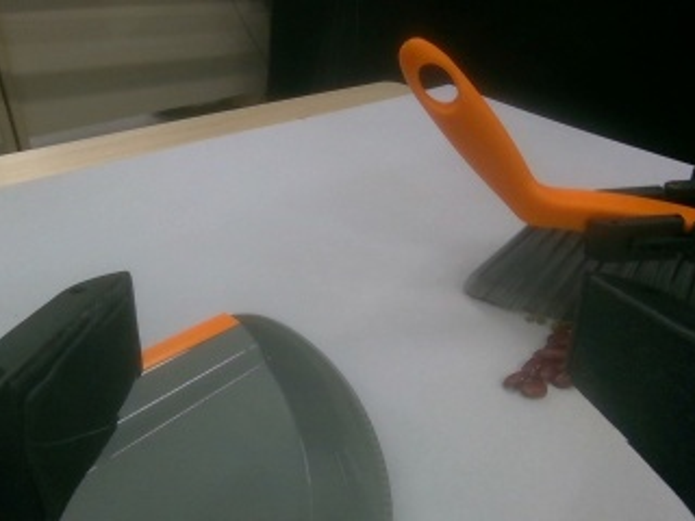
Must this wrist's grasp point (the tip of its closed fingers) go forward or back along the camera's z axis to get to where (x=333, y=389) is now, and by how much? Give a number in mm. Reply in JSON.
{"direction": "forward", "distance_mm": 87}

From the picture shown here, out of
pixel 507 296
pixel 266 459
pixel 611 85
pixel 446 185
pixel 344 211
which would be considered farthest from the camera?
pixel 611 85

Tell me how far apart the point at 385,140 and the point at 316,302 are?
271mm

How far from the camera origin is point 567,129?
0.607 meters

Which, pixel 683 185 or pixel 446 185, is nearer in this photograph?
pixel 683 185

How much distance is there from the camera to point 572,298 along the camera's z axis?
30.5cm

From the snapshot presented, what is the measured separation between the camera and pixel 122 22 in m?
1.299

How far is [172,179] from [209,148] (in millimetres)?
66

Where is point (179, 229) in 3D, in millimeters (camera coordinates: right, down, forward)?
(-114, -21, 309)

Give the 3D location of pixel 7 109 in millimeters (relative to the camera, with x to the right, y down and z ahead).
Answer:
(-914, -407, 1182)

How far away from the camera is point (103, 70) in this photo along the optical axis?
1326 mm

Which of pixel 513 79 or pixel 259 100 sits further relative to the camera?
pixel 259 100

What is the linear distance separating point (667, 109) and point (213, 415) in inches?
35.18

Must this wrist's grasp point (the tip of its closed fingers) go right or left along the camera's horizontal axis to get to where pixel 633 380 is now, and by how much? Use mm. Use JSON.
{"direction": "right", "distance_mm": 47}

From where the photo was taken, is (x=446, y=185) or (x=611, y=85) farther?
(x=611, y=85)

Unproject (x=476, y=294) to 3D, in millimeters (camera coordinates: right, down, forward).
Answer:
(79, 21, 300)

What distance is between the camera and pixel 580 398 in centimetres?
24.6

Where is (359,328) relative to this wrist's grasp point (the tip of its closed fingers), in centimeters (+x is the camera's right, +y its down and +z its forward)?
(0.7, 3.0, 14.6)

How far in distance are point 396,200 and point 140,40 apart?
4.352ft

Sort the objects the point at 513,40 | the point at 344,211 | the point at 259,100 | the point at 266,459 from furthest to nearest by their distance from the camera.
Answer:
the point at 259,100 > the point at 513,40 > the point at 344,211 > the point at 266,459

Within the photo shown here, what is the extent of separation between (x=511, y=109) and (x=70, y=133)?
1.275m

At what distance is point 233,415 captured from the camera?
20.0 centimetres

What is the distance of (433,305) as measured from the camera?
287 mm

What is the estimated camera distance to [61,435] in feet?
0.194

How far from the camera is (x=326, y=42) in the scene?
1469 mm

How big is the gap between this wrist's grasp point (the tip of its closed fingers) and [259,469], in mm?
108

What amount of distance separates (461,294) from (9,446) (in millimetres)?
271
